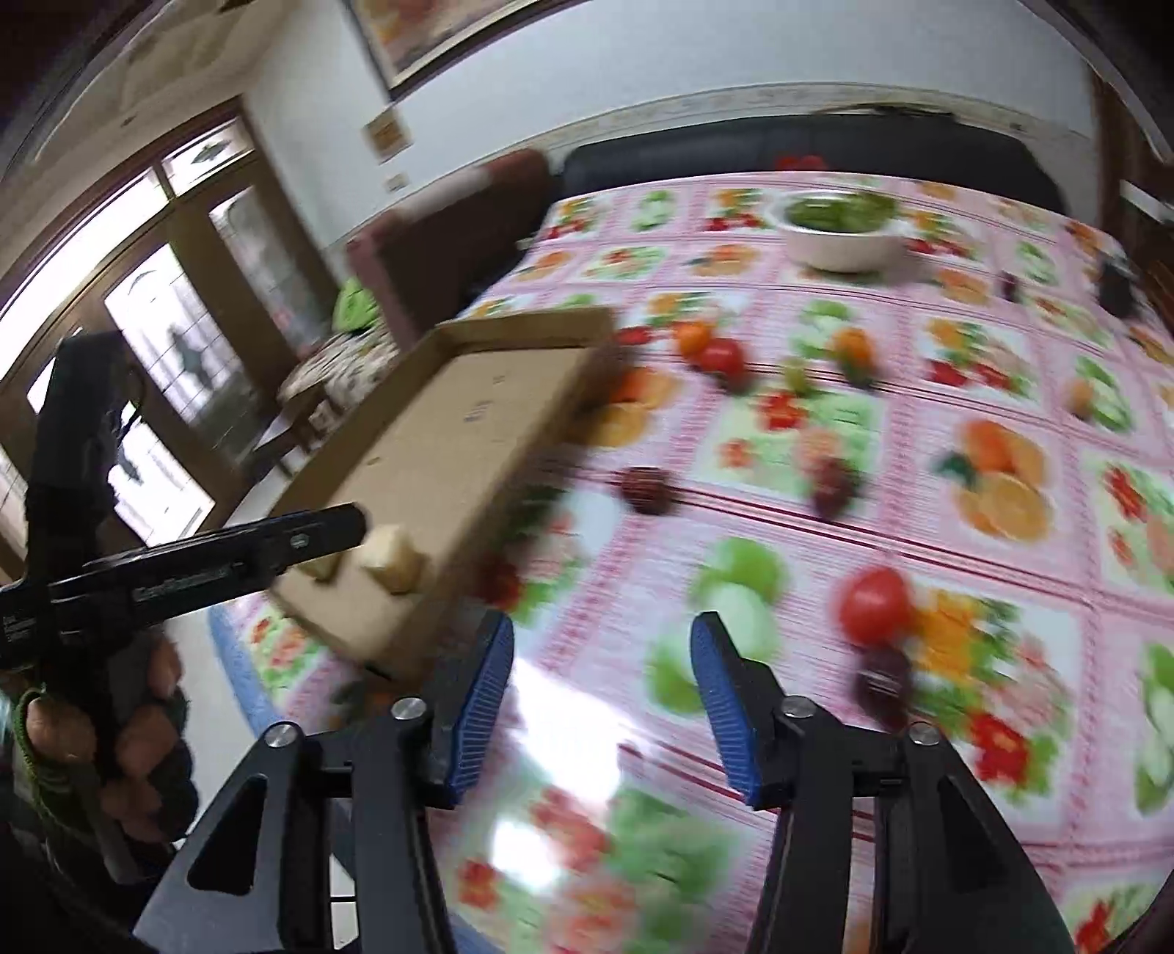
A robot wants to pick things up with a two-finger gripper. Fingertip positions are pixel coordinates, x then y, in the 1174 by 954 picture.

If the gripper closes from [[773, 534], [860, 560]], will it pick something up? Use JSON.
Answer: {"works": false, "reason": "misses"}

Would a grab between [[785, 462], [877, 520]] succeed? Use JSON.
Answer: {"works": true}

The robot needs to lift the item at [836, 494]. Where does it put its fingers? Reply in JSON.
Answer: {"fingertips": [[791, 481], [870, 503]]}

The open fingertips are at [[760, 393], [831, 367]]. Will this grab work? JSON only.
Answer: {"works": false, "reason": "blocked"}

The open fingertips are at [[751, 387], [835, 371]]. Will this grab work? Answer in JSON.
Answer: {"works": false, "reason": "blocked"}

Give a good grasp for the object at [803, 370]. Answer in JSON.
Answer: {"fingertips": [[787, 354], [803, 407]]}

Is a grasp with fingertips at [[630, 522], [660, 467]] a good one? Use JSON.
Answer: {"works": true}

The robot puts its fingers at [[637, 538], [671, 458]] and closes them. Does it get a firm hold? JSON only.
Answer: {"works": true}

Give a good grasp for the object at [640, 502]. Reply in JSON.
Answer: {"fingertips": [[608, 481], [685, 511]]}

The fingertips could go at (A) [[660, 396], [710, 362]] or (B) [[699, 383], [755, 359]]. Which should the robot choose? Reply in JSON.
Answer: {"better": "B", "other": "finger_hits_object"}

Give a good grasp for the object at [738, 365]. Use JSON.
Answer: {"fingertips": [[699, 396], [723, 332]]}

